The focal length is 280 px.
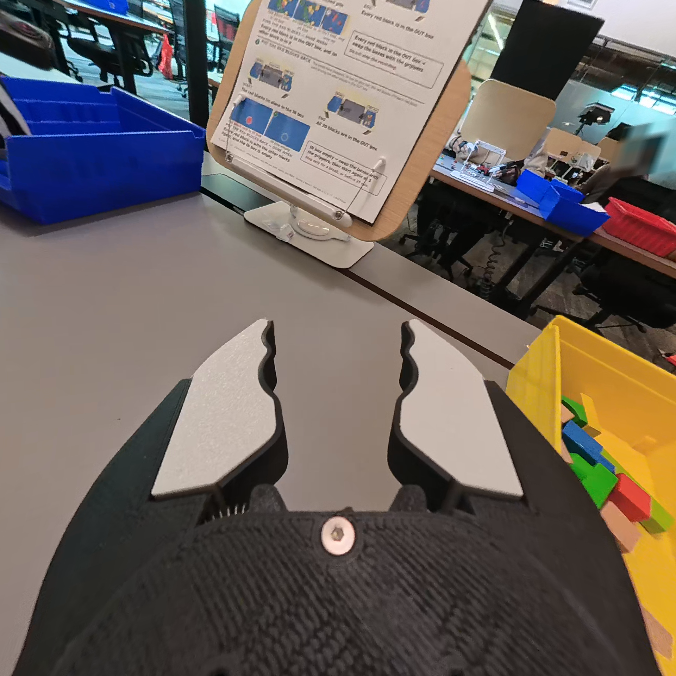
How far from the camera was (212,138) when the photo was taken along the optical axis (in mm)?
425

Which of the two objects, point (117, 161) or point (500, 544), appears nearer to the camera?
point (500, 544)

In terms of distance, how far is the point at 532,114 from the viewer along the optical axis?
3.960 ft

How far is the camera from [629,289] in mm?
1569

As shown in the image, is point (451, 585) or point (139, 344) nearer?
point (451, 585)

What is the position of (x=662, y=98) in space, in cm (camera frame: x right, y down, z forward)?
(517.1, -381.9, 452.0)

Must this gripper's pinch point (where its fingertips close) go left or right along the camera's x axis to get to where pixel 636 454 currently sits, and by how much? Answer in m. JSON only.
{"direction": "right", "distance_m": 0.381}

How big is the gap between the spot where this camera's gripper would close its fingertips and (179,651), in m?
0.120

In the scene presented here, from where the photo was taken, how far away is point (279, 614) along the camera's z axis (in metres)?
0.041

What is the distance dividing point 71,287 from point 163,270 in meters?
0.092

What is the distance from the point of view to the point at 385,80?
0.360 metres

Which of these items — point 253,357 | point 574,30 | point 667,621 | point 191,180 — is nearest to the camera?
point 253,357

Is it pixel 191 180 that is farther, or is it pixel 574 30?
pixel 574 30

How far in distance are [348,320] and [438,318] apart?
0.168 m

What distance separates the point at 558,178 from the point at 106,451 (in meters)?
4.381

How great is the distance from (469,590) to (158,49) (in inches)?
257.05

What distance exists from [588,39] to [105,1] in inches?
135.46

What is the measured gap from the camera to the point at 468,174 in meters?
1.527

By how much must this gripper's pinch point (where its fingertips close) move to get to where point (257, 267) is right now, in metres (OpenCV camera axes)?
(-0.122, -0.099, 0.283)

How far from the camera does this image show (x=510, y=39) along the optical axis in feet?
3.626

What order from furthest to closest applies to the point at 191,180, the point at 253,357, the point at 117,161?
the point at 191,180 > the point at 117,161 > the point at 253,357

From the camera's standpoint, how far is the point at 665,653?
0.627 ft

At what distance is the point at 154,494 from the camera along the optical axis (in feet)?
0.196

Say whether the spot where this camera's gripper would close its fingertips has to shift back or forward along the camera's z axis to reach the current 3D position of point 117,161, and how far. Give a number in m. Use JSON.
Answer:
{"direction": "forward", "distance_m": 0.243}

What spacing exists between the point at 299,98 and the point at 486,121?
4.372 ft

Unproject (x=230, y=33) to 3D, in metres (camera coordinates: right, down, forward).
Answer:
(-1.252, -3.532, 3.291)

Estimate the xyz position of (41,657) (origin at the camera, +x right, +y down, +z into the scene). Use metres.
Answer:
(-0.042, 0.045, 0.040)
